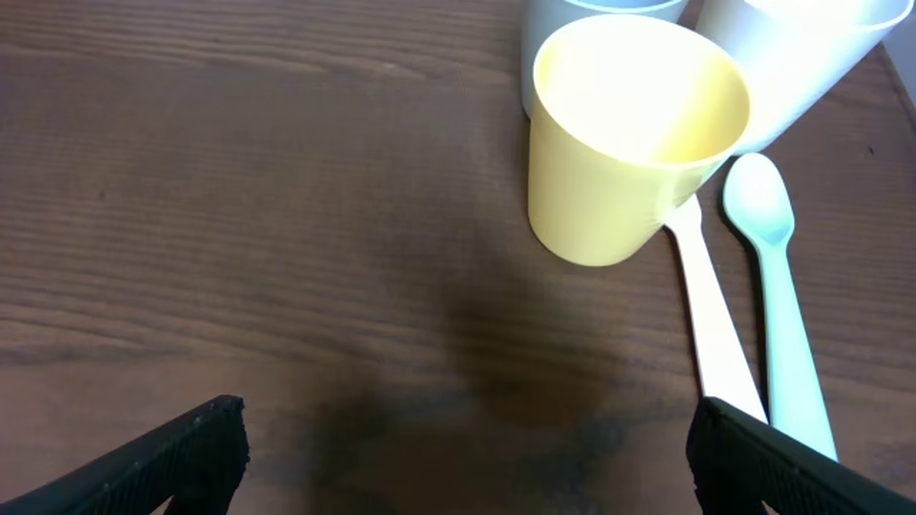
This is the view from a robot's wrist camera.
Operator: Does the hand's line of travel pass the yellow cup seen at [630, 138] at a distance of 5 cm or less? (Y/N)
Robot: N
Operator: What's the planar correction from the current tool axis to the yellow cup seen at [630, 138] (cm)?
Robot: 7.9 cm right and 2.8 cm up
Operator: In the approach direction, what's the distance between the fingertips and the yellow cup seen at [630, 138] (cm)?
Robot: about 14.6 cm
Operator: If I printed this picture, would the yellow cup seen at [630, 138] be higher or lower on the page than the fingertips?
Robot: higher
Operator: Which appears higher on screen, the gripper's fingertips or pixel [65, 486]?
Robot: the gripper's fingertips
